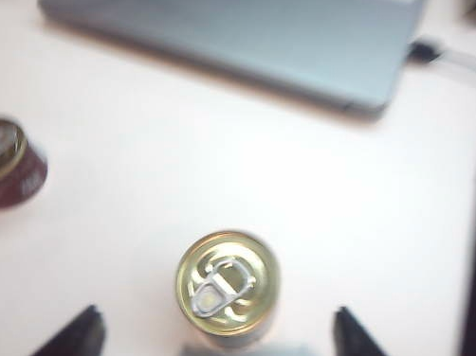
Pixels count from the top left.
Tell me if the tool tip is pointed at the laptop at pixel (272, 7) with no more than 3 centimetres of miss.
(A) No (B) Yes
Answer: B
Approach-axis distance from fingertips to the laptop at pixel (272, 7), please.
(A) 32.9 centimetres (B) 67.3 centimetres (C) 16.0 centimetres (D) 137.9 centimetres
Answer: A
